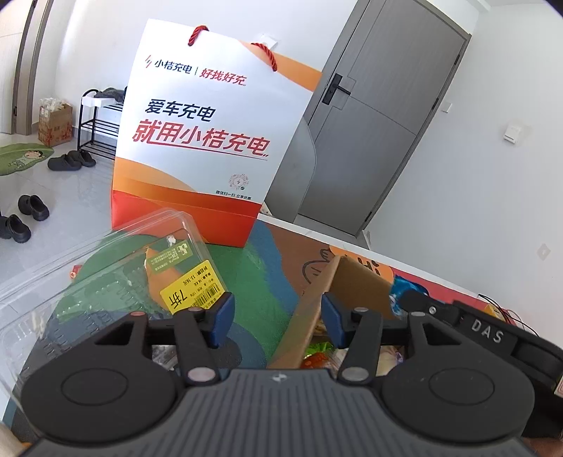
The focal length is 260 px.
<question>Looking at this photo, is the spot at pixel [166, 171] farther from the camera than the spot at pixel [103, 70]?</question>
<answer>no</answer>
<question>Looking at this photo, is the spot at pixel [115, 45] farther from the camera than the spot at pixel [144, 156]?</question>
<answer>yes</answer>
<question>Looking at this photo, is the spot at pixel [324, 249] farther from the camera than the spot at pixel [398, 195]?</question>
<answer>no</answer>
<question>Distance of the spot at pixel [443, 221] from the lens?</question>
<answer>4.1 ft</answer>
